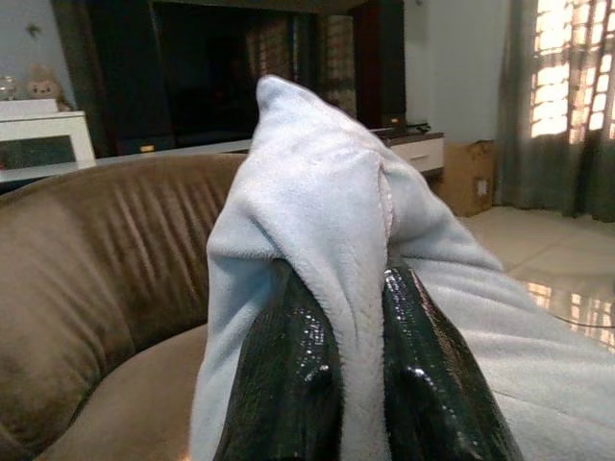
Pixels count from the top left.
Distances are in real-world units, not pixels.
distance the point at <379, 298> to the point at <212, 305> = 5.9 cm
distance the point at <46, 349> to the point at <276, 130> = 58.1 cm
distance the point at <131, 335> to the point at <362, 279> = 75.7 cm
the point at <362, 279> z distance from camera = 6.9 cm
depth reading for the point at <379, 298> = 6.9 cm
distance camera to the point at <216, 261> = 10.2 cm
